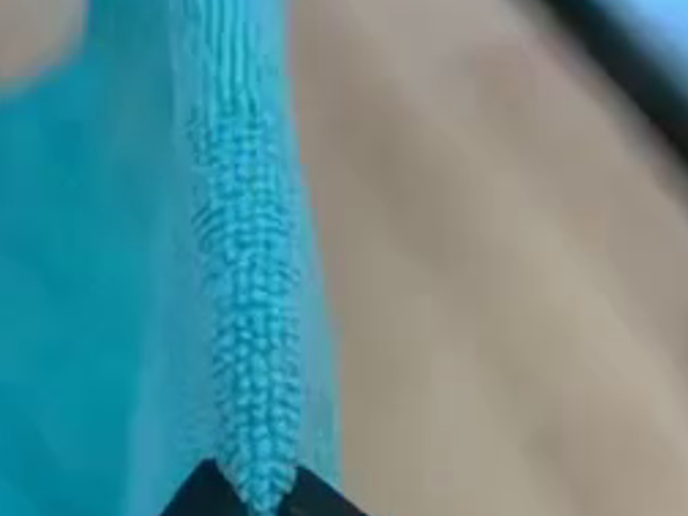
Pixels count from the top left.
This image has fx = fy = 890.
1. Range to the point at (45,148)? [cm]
about 24.3 cm
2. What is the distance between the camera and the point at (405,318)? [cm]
about 23.2 cm
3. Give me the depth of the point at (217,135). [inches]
about 5.1 in
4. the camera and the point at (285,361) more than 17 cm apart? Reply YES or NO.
NO
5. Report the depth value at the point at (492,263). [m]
about 0.252 m
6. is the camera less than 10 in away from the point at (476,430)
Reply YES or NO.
YES
